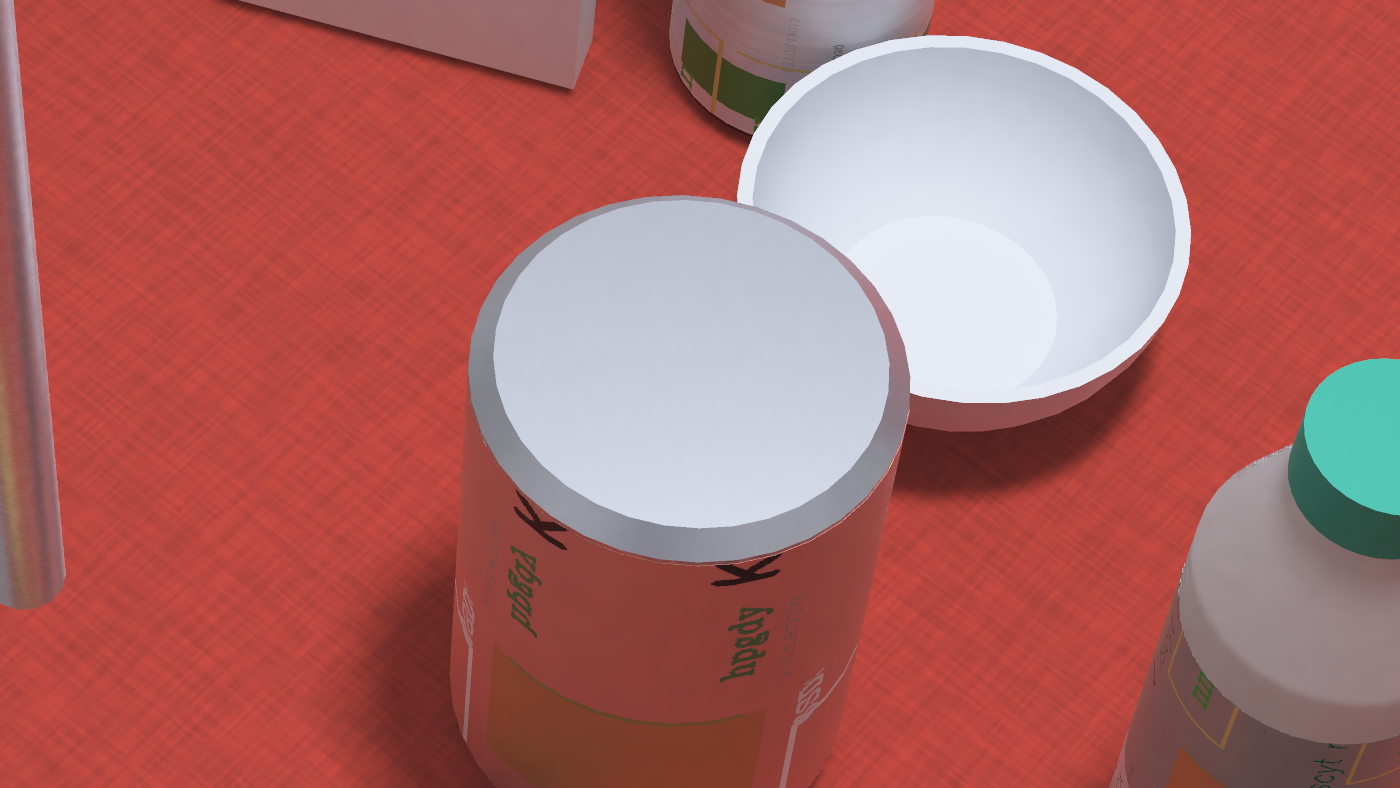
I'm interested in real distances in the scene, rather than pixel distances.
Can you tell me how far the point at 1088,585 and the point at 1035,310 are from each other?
0.204ft

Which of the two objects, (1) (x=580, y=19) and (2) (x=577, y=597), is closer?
(2) (x=577, y=597)

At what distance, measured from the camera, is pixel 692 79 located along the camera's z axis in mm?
844

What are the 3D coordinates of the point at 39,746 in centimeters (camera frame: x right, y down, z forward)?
(-12.1, 6.5, 75.6)

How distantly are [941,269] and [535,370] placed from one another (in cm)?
16.9

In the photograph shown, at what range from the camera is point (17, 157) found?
48.8 centimetres

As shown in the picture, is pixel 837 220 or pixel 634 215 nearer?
pixel 634 215

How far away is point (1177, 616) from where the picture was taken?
0.698 meters

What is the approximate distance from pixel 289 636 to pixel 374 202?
0.338 ft

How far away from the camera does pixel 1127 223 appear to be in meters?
0.818

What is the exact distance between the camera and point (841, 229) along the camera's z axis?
2.719ft

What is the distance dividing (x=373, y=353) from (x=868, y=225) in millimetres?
104

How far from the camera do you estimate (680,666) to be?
0.692 m

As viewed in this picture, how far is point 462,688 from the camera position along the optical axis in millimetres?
747

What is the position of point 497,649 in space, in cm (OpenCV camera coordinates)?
(-3.5, 4.5, 71.7)

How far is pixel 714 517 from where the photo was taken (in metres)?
0.665

